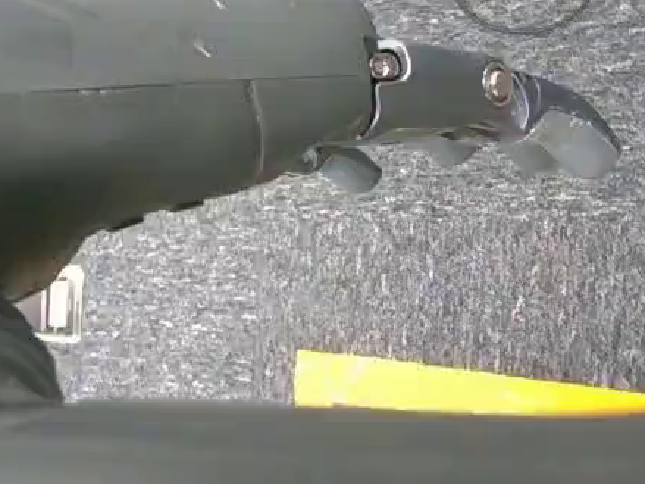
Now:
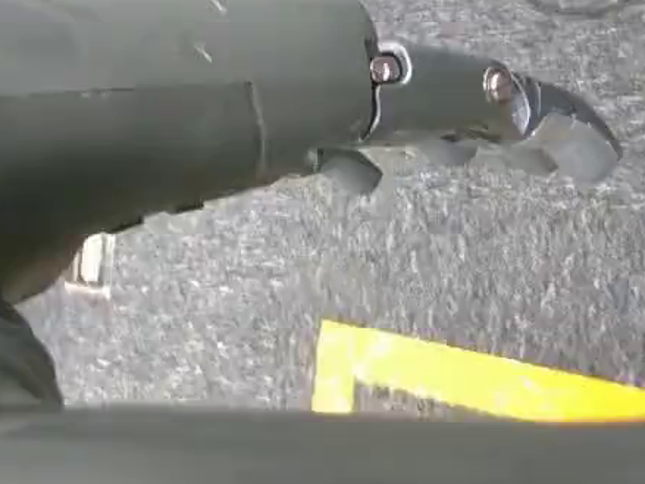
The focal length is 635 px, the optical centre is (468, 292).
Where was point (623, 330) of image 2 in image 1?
[593, 334]
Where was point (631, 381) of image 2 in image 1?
[604, 383]
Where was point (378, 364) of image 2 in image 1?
[355, 388]
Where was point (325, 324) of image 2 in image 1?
[300, 353]
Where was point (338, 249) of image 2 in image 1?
[309, 278]
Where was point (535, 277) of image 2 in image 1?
[504, 289]
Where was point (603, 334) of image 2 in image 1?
[574, 340]
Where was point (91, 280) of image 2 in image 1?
[61, 328]
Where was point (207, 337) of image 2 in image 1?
[182, 377]
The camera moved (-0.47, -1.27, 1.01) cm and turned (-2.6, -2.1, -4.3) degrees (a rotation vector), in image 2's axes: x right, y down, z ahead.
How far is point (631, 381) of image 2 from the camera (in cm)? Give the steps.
In image 1: (604, 383)
Lens distortion: small
Corrected for the turn = (604, 383) rotated by (2.6, 2.1, 4.3) degrees = (621, 365)
Disparity in y = 365 − 381 = -16 px
Pixels from centre = 365 − 292 = 73 px
Depth = (focal length × move down − pixels from centre × move ahead) / disparity = (635 × (-1.27) − 73 × 1.01) / (-16) = (-806.45 − 73.73) / (-16) = -880.18 / (-16) = 55.0 cm
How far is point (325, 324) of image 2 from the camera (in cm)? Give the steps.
In image 1: (300, 353)
Lens distortion: small
Corrected for the turn = (300, 353) rotated by (2.6, 2.1, 4.3) degrees = (322, 312)
Disparity in y = 312 − 324 = -12 px
Pixels from centre = 312 − 292 = 20 px
Depth = (focal length × move down − pixels from centre × move ahead) / disparity = (635 × (-1.27) − 20 × 1.01) / (-12) = (-806.45 − 20.2) / (-12) = -826.65 / (-12) = 68.9 cm
